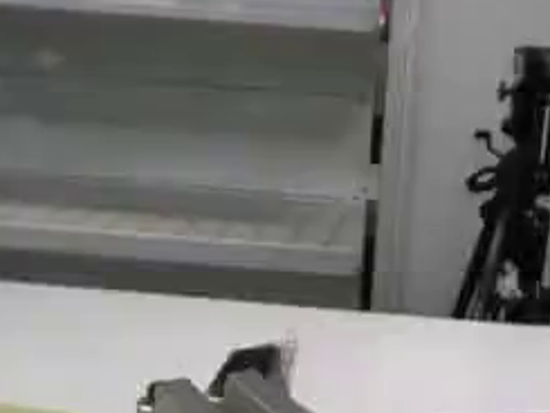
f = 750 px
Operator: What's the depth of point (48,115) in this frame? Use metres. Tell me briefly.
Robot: Seen from the camera, point (48,115) lies at a depth of 1.581 m.
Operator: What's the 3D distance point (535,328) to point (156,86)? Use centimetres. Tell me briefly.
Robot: The 3D distance between point (535,328) and point (156,86) comes to 105.8 cm.
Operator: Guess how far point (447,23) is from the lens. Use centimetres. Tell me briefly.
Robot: Point (447,23) sits 155.9 cm from the camera.
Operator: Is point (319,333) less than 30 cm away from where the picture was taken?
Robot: nope
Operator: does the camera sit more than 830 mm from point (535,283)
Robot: yep
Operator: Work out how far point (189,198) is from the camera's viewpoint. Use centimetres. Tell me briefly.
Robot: Seen from the camera, point (189,198) lies at a depth of 144.3 cm.
